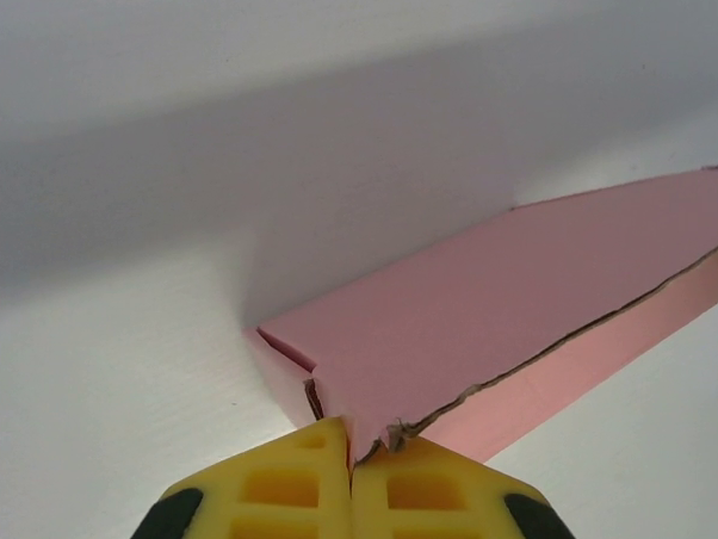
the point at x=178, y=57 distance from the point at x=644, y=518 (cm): 34.2
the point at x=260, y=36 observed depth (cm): 20.2
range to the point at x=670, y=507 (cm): 27.6
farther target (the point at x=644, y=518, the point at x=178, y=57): point at x=644, y=518
